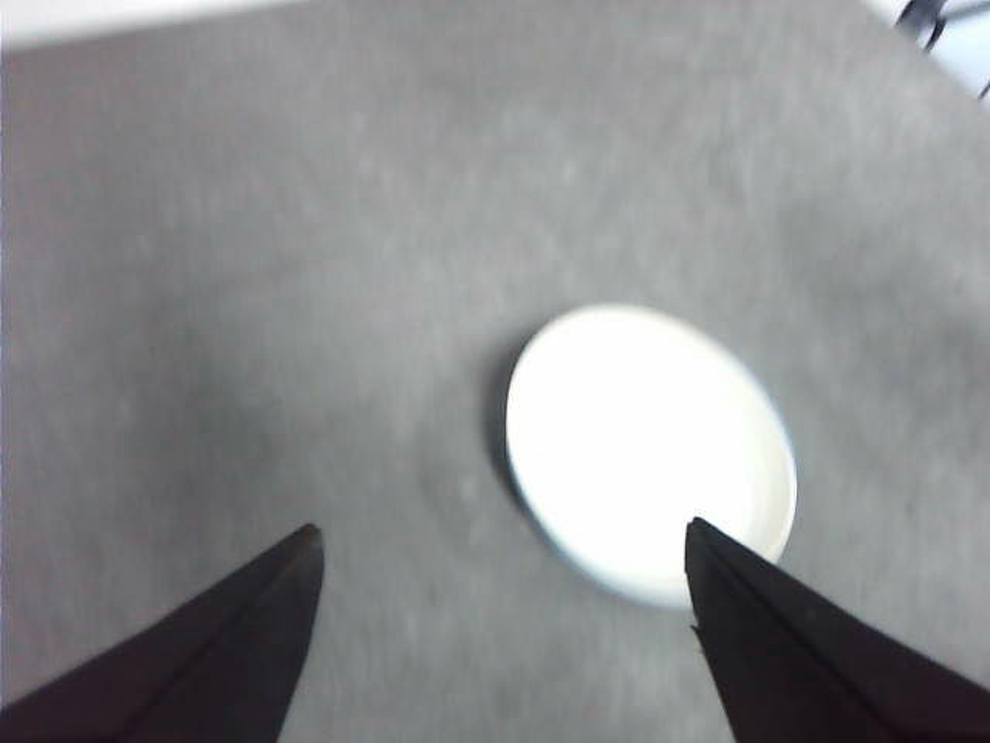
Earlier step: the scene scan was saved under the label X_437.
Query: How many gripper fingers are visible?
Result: Two gripper fingers are visible.
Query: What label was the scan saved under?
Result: X_437
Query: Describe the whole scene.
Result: A round white dish sits on a mottled dark grey surface. Two dark gripper fingers reach in from the bottom edge, and the right one overlaps the edge of the dish. Paler areas show at the top left and top right corners, with a dark object at the top right.
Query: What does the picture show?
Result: It shows a round white dish on a dark grey surface, seen from above between two dark gripper fingers.
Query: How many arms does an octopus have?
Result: Eight arms
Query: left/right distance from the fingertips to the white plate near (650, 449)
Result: 10 cm to the right.
